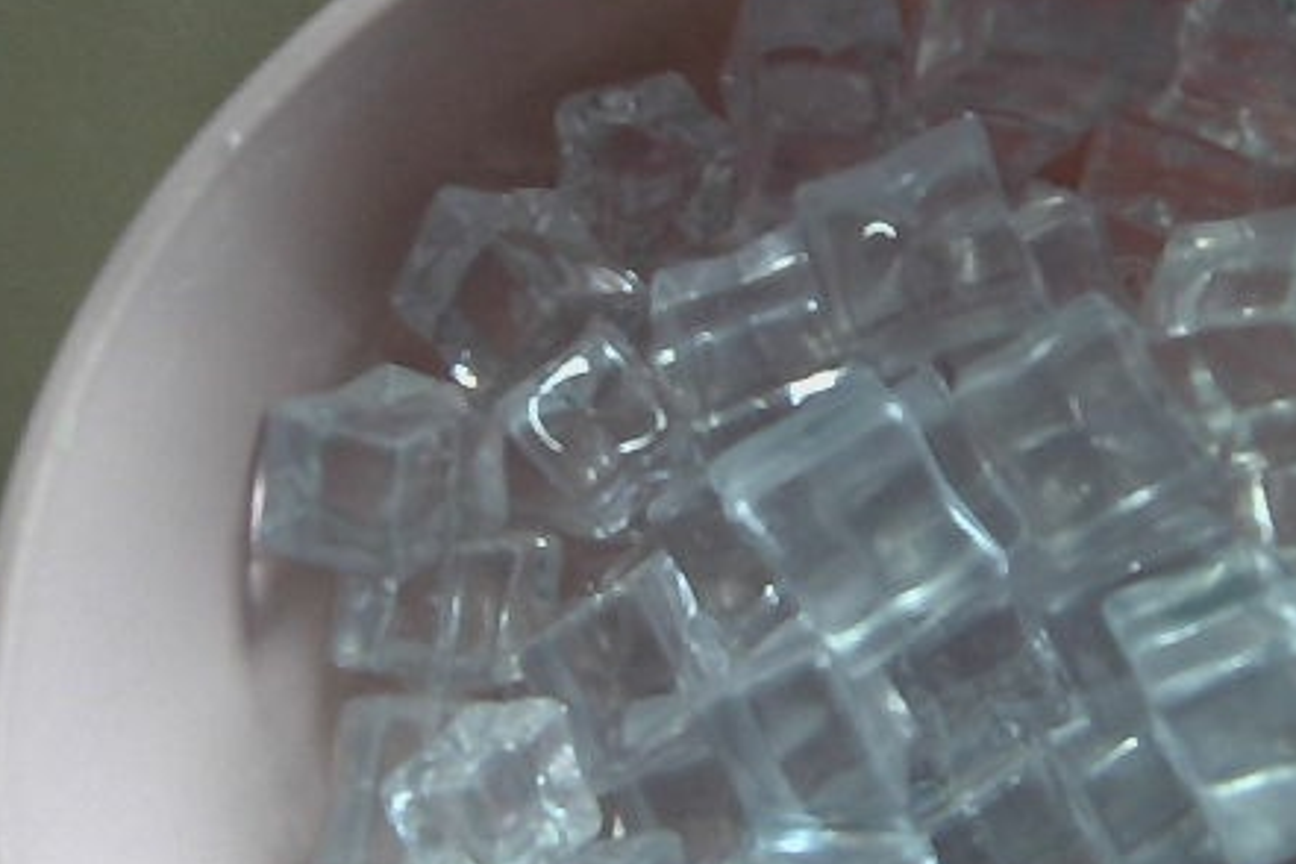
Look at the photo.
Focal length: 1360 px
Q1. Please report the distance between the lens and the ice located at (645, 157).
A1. 7.0 inches

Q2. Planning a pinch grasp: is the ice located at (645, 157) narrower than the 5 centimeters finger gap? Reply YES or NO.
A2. YES

